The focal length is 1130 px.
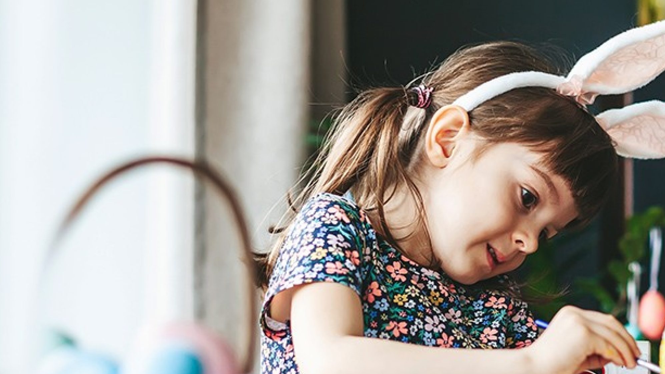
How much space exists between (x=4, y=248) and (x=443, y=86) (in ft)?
2.86

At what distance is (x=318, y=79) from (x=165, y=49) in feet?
1.14

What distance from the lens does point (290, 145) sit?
2.20 metres

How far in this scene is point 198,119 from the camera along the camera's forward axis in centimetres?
221

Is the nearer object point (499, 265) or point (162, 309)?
point (499, 265)

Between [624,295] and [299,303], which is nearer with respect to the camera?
[299,303]

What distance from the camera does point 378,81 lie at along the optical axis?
97.7 inches

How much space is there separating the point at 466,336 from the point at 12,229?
81cm

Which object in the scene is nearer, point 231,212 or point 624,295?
point 231,212

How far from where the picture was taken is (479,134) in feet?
3.93

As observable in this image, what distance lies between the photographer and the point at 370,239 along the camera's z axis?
3.90 ft

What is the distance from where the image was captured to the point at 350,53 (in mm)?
2481

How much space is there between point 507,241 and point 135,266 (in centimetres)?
108

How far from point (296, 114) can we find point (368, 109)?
34.9 inches

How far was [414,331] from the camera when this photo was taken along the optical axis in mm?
1200

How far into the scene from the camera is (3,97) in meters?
0.50

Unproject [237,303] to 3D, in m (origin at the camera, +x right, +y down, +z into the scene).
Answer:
(-0.18, 0.22, 2.20)

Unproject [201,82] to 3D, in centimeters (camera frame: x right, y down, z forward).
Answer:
(-26, -21, 223)

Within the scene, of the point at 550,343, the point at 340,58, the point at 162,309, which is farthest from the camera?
the point at 340,58

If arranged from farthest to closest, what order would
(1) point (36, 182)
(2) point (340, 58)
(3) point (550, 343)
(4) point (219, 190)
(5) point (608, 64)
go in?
(2) point (340, 58)
(5) point (608, 64)
(3) point (550, 343)
(4) point (219, 190)
(1) point (36, 182)

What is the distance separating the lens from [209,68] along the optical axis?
223 cm

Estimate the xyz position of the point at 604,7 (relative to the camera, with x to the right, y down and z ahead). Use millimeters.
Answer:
(610, -403, 2492)

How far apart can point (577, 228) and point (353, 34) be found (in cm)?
113
